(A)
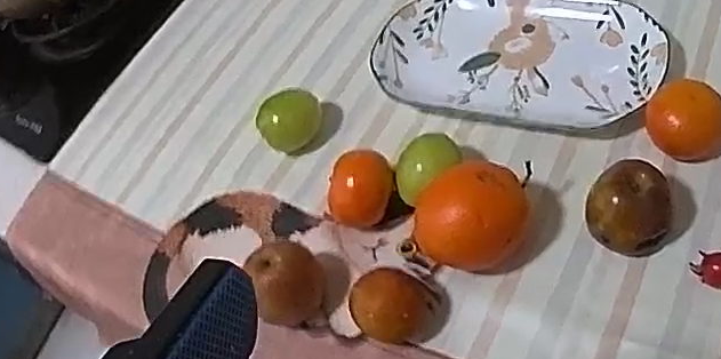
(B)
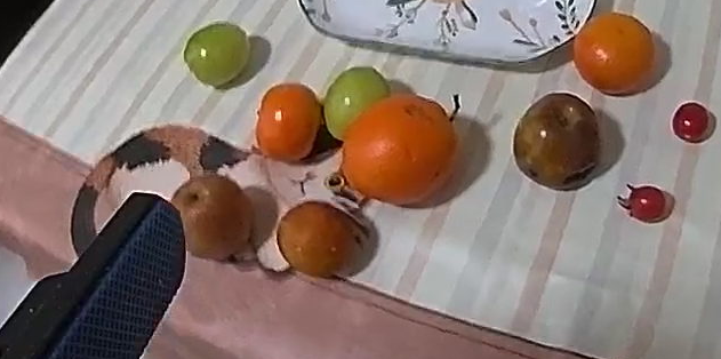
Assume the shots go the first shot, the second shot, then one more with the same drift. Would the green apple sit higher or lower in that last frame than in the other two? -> higher
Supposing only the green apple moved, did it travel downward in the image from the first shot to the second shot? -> no
